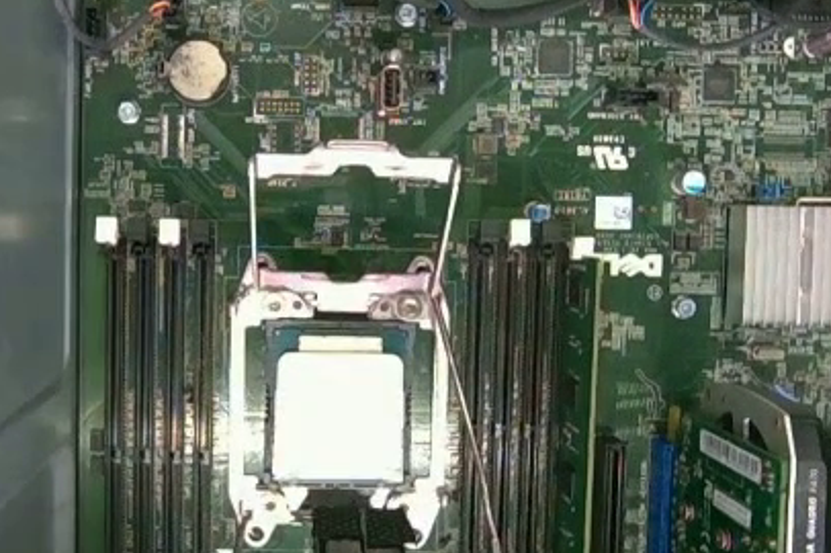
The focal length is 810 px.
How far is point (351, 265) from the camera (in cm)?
28.6
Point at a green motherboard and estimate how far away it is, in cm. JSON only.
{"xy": [629, 168], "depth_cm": 28.6}
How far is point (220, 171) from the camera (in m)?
0.284
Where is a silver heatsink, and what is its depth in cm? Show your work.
Pixel: (801, 257)
Endpoints: (797, 327), (801, 206)
Apparent size = sqrt((801 - 797)^2 + (327 - 206)^2) = 121 px
True size ≈ 4.2 cm
Depth = focal length * true size / apparent size = 810 * 4.2 / 121 = 28.1 cm
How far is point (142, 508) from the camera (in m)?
0.287
